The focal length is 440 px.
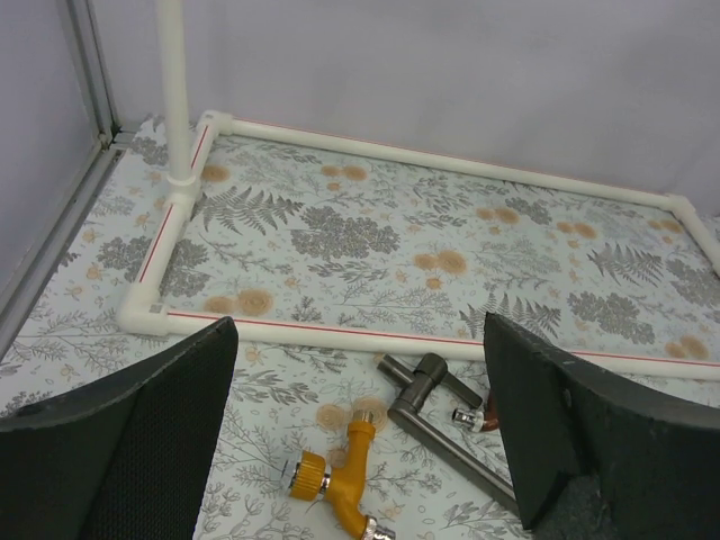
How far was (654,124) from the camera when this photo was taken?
0.754m

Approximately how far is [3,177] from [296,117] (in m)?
0.399

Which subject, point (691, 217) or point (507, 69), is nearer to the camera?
point (507, 69)

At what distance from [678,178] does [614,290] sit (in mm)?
356

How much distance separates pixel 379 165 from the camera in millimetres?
745

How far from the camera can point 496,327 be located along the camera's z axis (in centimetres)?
13.6

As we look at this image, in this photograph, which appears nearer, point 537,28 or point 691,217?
point 537,28

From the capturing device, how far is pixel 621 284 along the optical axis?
0.681 meters

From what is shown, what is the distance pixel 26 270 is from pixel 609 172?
3.037 feet

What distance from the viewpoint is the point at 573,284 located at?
0.654 m

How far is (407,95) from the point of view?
0.696 m

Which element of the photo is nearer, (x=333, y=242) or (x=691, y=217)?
(x=333, y=242)

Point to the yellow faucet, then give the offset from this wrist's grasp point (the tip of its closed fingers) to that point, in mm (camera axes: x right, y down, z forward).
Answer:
[343, 474], offset (-18, 156, 231)

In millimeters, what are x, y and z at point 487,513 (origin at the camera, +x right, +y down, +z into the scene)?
(113, 228, 410)

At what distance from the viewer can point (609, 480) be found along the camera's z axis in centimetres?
7.5

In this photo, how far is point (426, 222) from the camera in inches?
26.58

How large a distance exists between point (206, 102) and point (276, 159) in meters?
0.142

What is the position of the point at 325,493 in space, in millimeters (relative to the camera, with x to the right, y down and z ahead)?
(-35, 188, 370)
